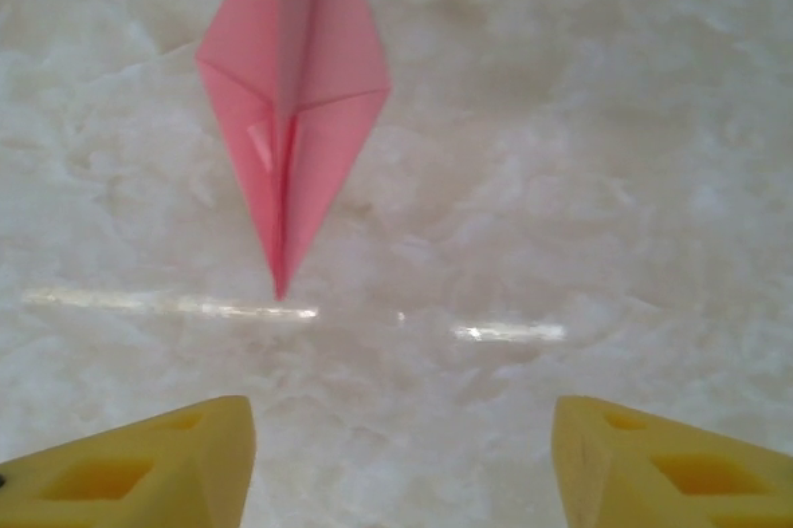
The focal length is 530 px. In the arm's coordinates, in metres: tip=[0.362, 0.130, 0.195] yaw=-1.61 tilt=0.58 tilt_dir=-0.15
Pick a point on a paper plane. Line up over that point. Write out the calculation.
Paper plane: pixel (294, 122)
Where the gripper would land: (376, 334)
Error right in the image ≈ -0.045 m
Error up in the image ≈ 0.113 m
Image right, in the arm's axes = (cos(yaw), sin(yaw)) = (cos(-1.61), sin(-1.61)) = (-0.039, -0.999)
Image up, in the arm's axes = (-sin(yaw), cos(yaw)) = (0.999, -0.039)
Move = error right × image right + error up × image up = -0.045 × (-0.039, -0.999) + 0.113 × (0.999, -0.039) = (0.115, 0.041) m
New position = tip + move = (0.362, 0.130) + (0.115, 0.041) = (0.477, 0.171) m
Length of the move = √(0.115² + 0.041²) = 0.122 m
Lined up before the move (within 0.02 m)? 0.122 ≥ 0.02, so no
